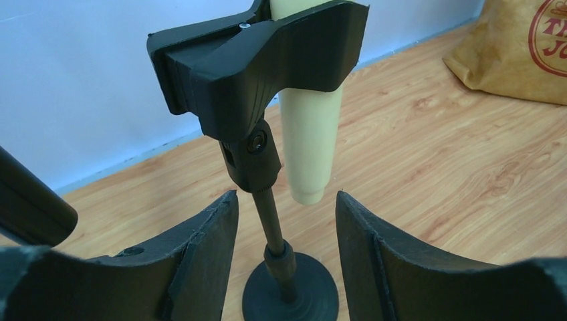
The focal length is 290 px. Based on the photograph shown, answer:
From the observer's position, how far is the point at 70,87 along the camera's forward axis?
39.0 cm

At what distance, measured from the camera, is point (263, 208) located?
16.4 centimetres

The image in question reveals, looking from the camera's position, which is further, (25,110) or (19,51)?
(25,110)

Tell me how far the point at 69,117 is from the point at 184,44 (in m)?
0.431

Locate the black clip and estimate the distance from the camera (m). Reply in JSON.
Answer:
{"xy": [267, 60], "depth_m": 0.092}

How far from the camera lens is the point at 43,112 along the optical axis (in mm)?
393

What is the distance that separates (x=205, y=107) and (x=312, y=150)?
0.282 ft

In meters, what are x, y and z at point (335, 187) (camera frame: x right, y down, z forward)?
(0.069, 0.036, 0.425)

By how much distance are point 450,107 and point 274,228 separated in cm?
46.7

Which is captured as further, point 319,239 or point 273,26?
point 319,239

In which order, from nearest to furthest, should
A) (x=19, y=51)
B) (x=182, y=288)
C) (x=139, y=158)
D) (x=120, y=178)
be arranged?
1. (x=182, y=288)
2. (x=19, y=51)
3. (x=120, y=178)
4. (x=139, y=158)

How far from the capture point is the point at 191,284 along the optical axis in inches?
2.97

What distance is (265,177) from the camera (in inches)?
5.20

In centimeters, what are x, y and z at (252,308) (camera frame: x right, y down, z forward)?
(-3.9, 15.8, 31.3)

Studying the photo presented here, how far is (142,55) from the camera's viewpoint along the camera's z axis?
409 millimetres

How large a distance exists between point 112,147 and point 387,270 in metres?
0.518

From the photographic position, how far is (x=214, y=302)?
100mm

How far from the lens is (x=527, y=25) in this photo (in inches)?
17.31
